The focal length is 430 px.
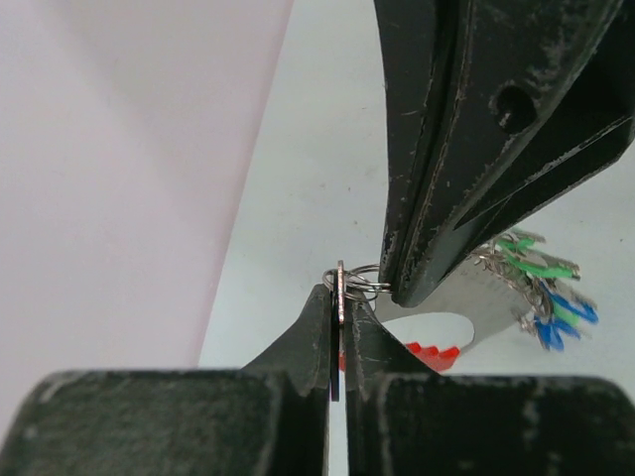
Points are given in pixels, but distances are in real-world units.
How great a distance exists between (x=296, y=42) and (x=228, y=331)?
471 millimetres

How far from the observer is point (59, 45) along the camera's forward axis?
535 mm

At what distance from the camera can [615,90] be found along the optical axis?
0.289 ft

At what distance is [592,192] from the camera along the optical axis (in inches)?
13.00

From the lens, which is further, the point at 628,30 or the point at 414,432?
the point at 628,30

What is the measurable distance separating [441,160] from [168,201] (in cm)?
61.6

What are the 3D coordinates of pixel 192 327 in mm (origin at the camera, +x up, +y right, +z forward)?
(-150, -207, 729)

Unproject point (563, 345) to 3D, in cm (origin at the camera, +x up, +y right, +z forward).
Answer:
(-8.6, 19.7, 32.8)

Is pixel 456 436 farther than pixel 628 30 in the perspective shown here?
No

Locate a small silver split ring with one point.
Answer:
[364, 284]

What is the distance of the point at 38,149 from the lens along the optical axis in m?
0.545

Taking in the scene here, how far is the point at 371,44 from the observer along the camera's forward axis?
0.549 metres

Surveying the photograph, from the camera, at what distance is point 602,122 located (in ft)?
0.318

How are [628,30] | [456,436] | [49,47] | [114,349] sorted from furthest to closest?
[114,349]
[49,47]
[628,30]
[456,436]

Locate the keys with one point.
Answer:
[542, 297]

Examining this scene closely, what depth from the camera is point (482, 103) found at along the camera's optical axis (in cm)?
7.9

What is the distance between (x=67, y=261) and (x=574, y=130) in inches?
25.06

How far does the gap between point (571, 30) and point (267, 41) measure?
2.336ft

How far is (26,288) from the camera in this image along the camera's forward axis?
570 mm
